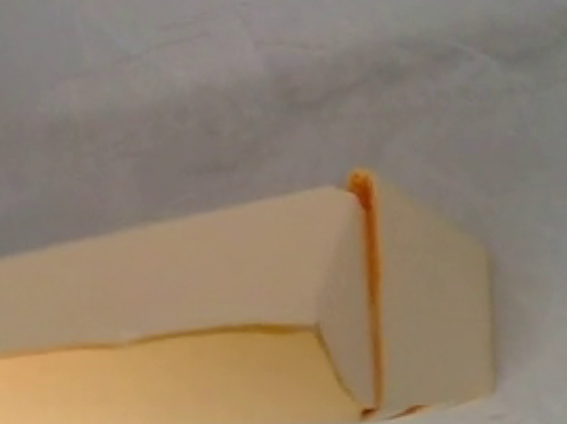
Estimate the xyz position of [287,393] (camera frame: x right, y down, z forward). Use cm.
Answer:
(0.0, 2.8, 12.7)

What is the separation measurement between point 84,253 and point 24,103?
169mm

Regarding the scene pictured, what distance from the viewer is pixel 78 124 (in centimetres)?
30.1

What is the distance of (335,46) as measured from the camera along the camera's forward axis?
0.266 m

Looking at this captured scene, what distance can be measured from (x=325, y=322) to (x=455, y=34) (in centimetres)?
15.4

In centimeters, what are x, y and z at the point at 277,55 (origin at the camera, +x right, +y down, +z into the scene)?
(-0.3, -5.1, 27.4)

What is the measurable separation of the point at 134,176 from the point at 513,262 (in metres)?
0.129

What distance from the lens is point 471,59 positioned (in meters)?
0.249

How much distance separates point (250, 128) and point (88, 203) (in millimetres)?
66

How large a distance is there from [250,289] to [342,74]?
14.7cm

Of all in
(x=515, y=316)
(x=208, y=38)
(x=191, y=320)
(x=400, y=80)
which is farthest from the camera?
(x=208, y=38)

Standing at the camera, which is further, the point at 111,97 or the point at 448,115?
the point at 111,97

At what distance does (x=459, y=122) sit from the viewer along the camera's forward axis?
0.807ft

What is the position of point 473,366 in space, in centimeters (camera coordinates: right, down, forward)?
(4.6, 3.8, 20.6)

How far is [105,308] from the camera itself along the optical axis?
14.7 centimetres

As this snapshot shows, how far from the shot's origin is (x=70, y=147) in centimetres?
30.1

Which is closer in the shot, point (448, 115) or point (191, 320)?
point (191, 320)

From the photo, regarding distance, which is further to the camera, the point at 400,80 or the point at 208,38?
the point at 208,38

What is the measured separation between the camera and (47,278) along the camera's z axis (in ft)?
0.540

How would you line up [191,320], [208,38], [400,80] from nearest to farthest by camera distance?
[191,320]
[400,80]
[208,38]

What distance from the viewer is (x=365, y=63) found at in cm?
26.1

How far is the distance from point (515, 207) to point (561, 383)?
0.048 metres

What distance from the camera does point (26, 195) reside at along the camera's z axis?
1.000 feet
